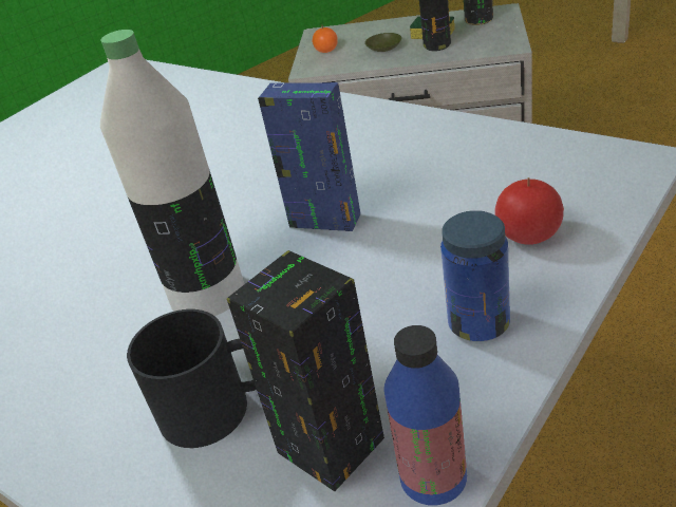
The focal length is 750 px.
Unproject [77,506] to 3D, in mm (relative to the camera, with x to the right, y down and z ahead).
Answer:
(-229, 223, 662)

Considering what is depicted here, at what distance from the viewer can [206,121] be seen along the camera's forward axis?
122.2 cm

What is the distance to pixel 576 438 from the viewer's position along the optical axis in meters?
1.572

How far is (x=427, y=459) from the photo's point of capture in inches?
22.46

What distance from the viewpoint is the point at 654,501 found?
143.4 centimetres

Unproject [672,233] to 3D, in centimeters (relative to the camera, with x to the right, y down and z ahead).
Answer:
(90.4, -5.3, 203.5)

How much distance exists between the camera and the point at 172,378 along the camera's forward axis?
636 millimetres

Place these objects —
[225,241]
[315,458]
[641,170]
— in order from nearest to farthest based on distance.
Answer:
[315,458] → [225,241] → [641,170]

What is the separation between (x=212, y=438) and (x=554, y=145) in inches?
23.53

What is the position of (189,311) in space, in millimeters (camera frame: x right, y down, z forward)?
(-138, 54, 701)

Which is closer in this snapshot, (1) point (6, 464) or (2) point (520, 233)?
(1) point (6, 464)

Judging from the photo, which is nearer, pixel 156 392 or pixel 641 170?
pixel 156 392

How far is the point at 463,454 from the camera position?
23.36 inches

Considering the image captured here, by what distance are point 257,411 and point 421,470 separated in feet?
0.646

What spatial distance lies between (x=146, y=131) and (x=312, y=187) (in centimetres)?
25.0

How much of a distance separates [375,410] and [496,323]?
0.162 m

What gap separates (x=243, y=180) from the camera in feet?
3.471

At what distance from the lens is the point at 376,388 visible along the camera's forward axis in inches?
28.14

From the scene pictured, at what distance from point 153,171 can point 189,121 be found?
0.059 metres

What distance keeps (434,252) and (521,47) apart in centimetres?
110.6

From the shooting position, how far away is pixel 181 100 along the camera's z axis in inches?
28.31

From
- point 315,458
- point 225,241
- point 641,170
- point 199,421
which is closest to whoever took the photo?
point 315,458
